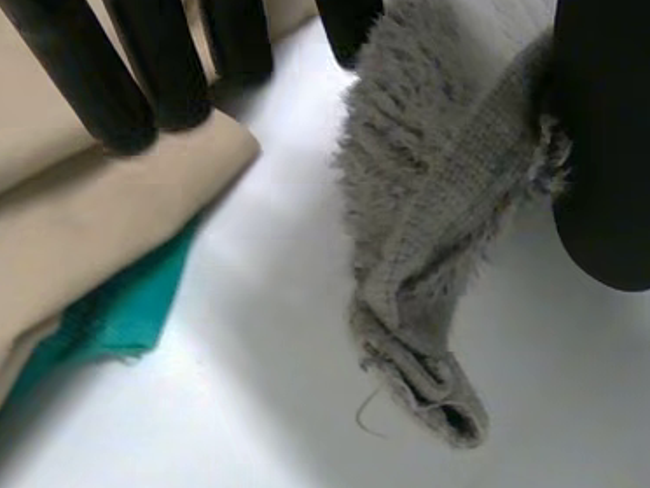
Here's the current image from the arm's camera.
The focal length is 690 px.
Input: Need the closer of the teal cloth at (116, 306) and point (462, 466) to the camera. Tell me briefly.
Output: Looks like point (462, 466).
Input: Point (200, 237) — depth? Tell me briefly.
Output: Looks like 218mm.
Input: What depth would a depth sensor at the camera report for point (509, 275)? Tell me briefly.
Output: Point (509, 275) sits about 143mm away.
Input: Camera distance of point (331, 443)? Tell me briefly.
Output: About 155mm from the camera.
